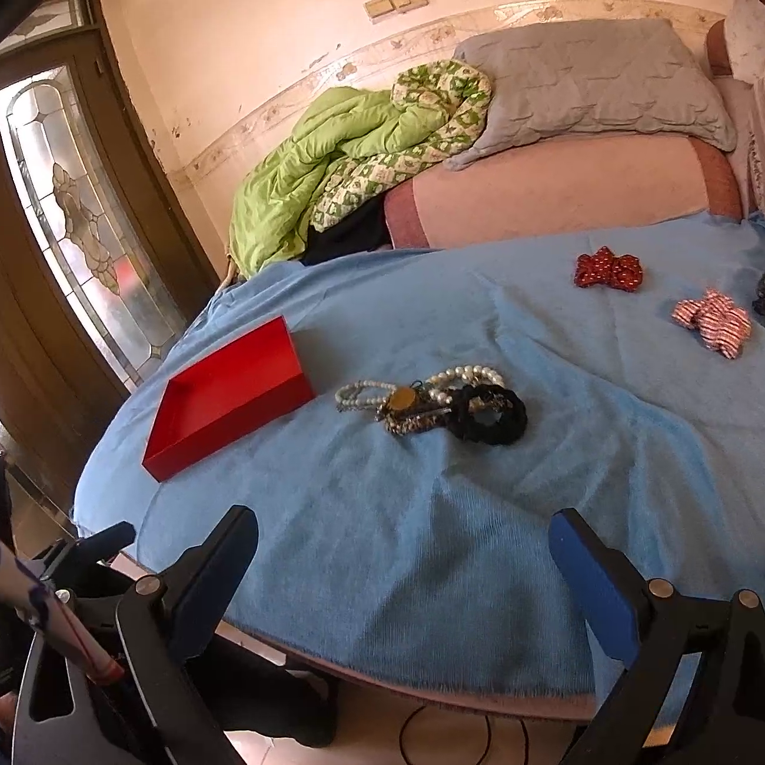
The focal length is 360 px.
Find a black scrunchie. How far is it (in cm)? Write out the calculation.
Position in the image: (508, 428)
Opposite edges: (451, 408), (527, 420)
Apparent size = √((527 − 451)² + (420 − 408)²) = 77 px
Physical size ≈ 6.1 cm
Depth = focal length × physical size / apparent size = 360 × 6.1 / 77 = 28.5 cm
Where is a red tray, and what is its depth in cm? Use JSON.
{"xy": [247, 383], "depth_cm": 49.0}
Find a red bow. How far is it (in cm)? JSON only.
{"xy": [622, 272], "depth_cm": 34.9}
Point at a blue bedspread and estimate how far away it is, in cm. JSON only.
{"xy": [401, 564], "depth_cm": 21.1}
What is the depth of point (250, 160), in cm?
97.6
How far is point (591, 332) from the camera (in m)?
0.325
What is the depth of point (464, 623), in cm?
17.3
